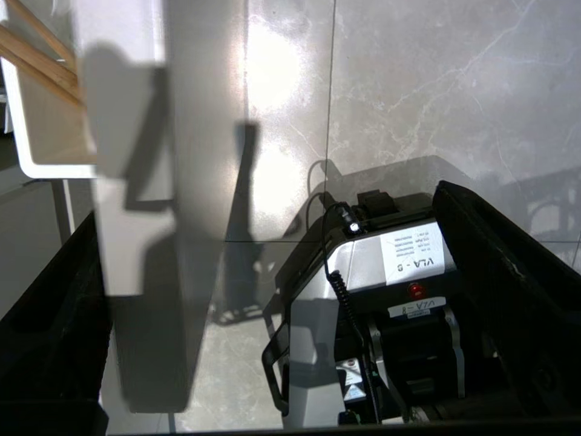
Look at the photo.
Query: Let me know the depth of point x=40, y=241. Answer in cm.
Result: 38.7
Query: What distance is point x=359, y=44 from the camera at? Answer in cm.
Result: 81.9
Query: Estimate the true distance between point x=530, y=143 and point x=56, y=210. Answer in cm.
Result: 93.8
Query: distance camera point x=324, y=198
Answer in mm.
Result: 908
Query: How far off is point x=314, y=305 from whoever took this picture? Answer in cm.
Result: 70.5
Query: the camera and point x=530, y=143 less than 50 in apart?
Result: yes
